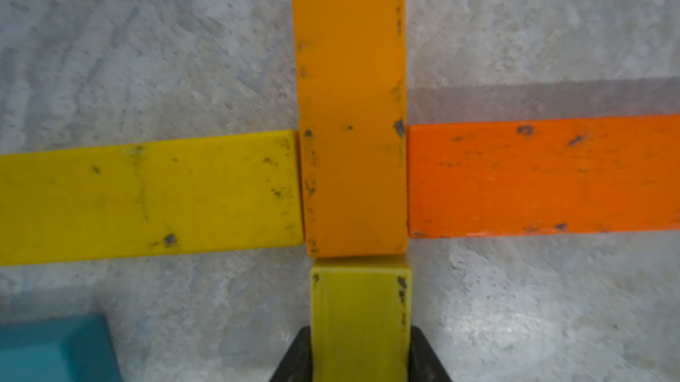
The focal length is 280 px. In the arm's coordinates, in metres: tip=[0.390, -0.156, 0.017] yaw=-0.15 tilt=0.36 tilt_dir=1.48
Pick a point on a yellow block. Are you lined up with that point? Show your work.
Yellow block: at (135, 196)
Spot straight below the gripper: (361, 337)
Offset right in the picture ~ -0.059 m
Offset up in the picture ~ 0.048 m
Picture right, in the arm's axes = (cos(yaw), sin(yaw)) = (cos(-0.15), sin(-0.15)) = (0.989, -0.149)
Picture up, in the arm's axes = (-sin(yaw), cos(yaw)) = (0.149, 0.989)
Move = offset right * picture right + offset up * picture up = -0.059 * (0.989, -0.149) + 0.048 * (0.149, 0.989) = (-0.051, 0.056) m
New position = tip + move = (0.390, -0.156) + (-0.051, 0.056) = (0.339, -0.100) m
Distance to move = sqrt((-0.051)**2 + 0.056**2) = 0.076 m
Lined up (within 0.02 m)? 0.076 >= 0.02, so no
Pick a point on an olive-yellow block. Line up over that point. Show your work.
Olive-yellow block: at (357, 296)
Spot straight below the gripper: (361, 337)
Offset right in the picture ~ 0.000 m
Offset up in the picture ~ 0.022 m
Picture right, in the arm's axes = (cos(yaw), sin(yaw)) = (cos(-0.15), sin(-0.15)) = (0.989, -0.149)
Picture up, in the arm's axes = (-sin(yaw), cos(yaw)) = (0.149, 0.989)
Move = offset right * picture right + offset up * picture up = 0.000 * (0.989, -0.149) + 0.022 * (0.149, 0.989) = (0.003, 0.022) m
New position = tip + move = (0.390, -0.156) + (0.003, 0.022) = (0.393, -0.134) m
Distance to move = sqrt(0.003**2 + 0.022**2) = 0.022 m
Already lined up (within 0.02 m)? 0.022 >= 0.02, so no
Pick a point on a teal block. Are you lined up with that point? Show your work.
Teal block: at (26, 367)
Spot straight below the gripper: (361, 337)
Offset right in the picture ~ -0.098 m
Offset up in the picture ~ 0.000 m
Picture right, in the arm's axes = (cos(yaw), sin(yaw)) = (cos(-0.15), sin(-0.15)) = (0.989, -0.149)
Picture up, in the arm's axes = (-sin(yaw), cos(yaw)) = (0.149, 0.989)
Move = offset right * picture right + offset up * picture up = -0.098 * (0.989, -0.149) + 0.000 * (0.149, 0.989) = (-0.097, 0.015) m
New position = tip + move = (0.390, -0.156) + (-0.097, 0.015) = (0.293, -0.141) m
Distance to move = sqrt((-0.097)**2 + 0.015**2) = 0.098 m
Lined up (within 0.02 m)? 0.098 >= 0.02, so no
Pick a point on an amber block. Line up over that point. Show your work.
Amber block: at (349, 85)
Spot straight below the gripper: (361, 337)
Offset right in the picture ~ -0.002 m
Offset up in the picture ~ 0.074 m
Picture right, in the arm's axes = (cos(yaw), sin(yaw)) = (cos(-0.15), sin(-0.15)) = (0.989, -0.149)
Picture up, in the arm's axes = (-sin(yaw), cos(yaw)) = (0.149, 0.989)
Move = offset right * picture right + offset up * picture up = -0.002 * (0.989, -0.149) + 0.074 * (0.149, 0.989) = (0.009, 0.073) m
New position = tip + move = (0.390, -0.156) + (0.009, 0.073) = (0.399, -0.083) m
Distance to move = sqrt(0.009**2 + 0.073**2) = 0.074 m
Already lined up (within 0.02 m)? 0.074 >= 0.02, so no
